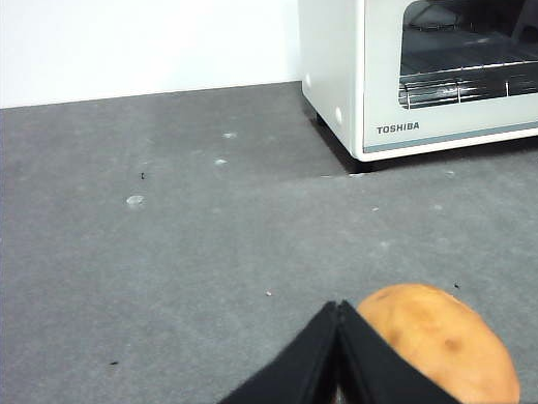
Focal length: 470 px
[request] Suppose you drive the end effector forward by 30 inches. Would you still come up short of the oven at (498, 81)? Yes or no?
[reply] No
[request] In the picture from the camera on the wrist, what's the up/down difference between the oven at (498, 81) and the gripper's direction line?
[reply] Up: 1.6 inches
[request] What's the sideways correction so the jaws line up with the oven at (498, 81)?
[reply] Right: 5.9 inches
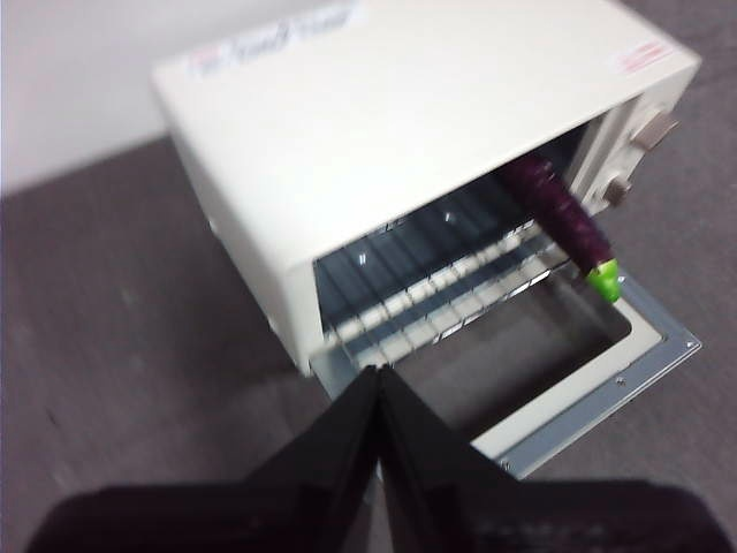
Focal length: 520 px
[request] Suppose you drive the end effector forward by 6 inches. Would you still come up short of the eggplant at (527, 177)? Yes or no?
[reply] Yes
[request] In the picture from the camera on the wrist, what's the up/down difference between the oven at (343, 131) and the gripper's direction line?
[reply] Up: 1.6 inches
[request] What's the sideways correction so the jaws line up with the oven at (343, 131)?
[reply] Left: 0.9 inches
